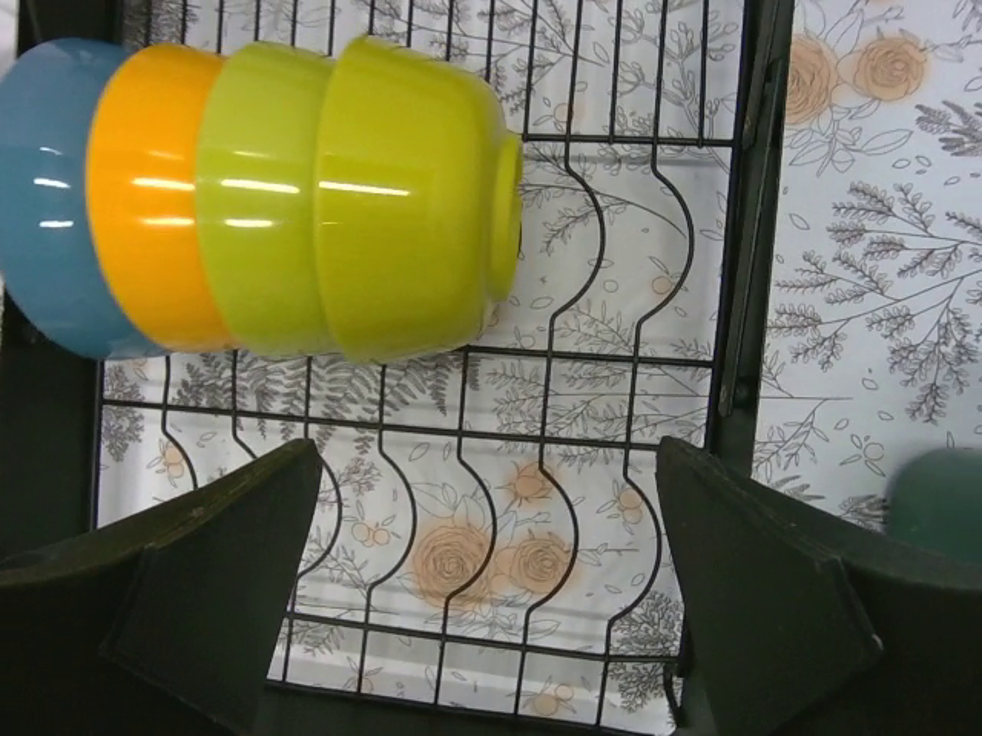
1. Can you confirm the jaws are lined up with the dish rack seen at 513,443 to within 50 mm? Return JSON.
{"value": false}
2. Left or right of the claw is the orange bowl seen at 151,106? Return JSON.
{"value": "left"}
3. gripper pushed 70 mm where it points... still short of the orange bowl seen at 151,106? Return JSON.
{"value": true}
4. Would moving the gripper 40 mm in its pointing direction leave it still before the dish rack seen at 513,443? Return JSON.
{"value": true}
